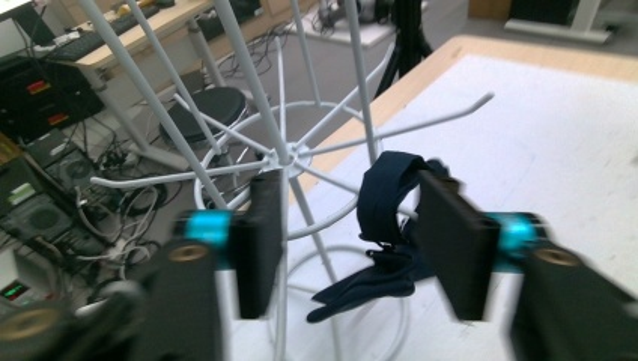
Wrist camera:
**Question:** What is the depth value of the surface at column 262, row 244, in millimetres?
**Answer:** Maybe 79 millimetres.

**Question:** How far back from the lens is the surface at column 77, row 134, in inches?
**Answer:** Depth: 83.3 inches.

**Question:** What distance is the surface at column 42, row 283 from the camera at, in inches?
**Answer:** The depth is 43.8 inches.

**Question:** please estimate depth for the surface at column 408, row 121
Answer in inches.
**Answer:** The camera is 19.6 inches from the surface at column 408, row 121.

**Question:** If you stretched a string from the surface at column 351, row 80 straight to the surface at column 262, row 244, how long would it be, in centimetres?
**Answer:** roughly 198.3 centimetres

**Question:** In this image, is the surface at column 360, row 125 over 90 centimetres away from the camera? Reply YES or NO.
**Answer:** NO

